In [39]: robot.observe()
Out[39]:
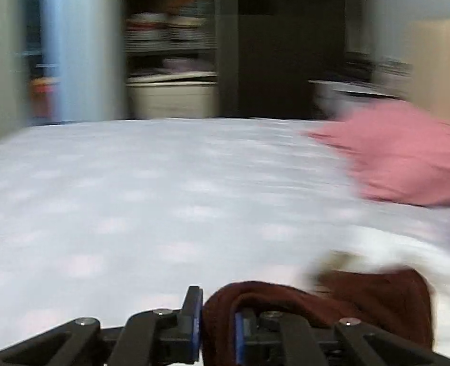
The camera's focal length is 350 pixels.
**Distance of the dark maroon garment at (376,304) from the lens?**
About 34 cm from the camera.

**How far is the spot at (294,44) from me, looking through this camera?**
235 cm.

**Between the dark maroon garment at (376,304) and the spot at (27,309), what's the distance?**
My estimate is 48 cm.

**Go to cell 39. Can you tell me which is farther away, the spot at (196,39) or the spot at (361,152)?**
The spot at (196,39), I'd say.

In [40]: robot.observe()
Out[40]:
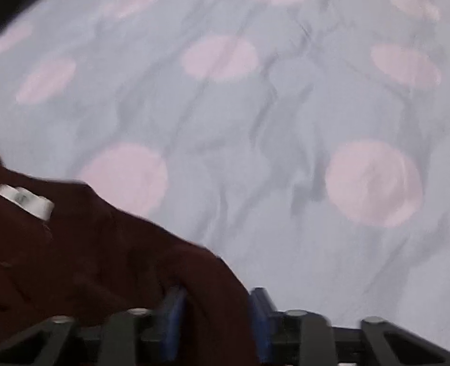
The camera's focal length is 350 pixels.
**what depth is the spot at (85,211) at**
Somewhere near 20 cm.

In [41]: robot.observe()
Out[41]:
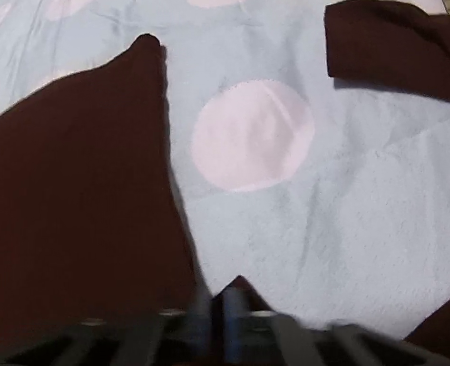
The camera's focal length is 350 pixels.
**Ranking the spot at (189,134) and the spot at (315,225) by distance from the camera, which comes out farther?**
The spot at (189,134), it's more distant.

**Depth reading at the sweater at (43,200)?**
23 cm, roughly.

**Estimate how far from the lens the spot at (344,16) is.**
Roughly 20 cm.

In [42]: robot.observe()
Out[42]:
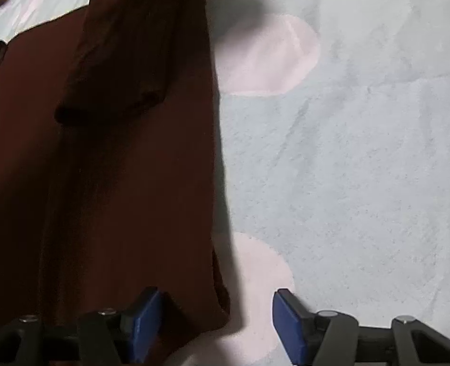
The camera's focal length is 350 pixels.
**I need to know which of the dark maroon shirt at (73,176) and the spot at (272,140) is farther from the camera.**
The dark maroon shirt at (73,176), by depth.

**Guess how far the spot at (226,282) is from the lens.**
The depth is 18 cm.

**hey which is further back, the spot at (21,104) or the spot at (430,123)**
The spot at (21,104) lies farther out.

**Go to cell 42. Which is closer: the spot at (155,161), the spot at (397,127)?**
That would be the spot at (397,127).

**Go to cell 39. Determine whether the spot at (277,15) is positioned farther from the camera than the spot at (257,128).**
Yes.

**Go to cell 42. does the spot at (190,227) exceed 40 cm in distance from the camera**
No.

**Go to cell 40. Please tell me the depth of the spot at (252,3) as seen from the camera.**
38 cm.

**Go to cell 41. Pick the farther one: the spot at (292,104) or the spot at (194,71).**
Farther: the spot at (194,71)

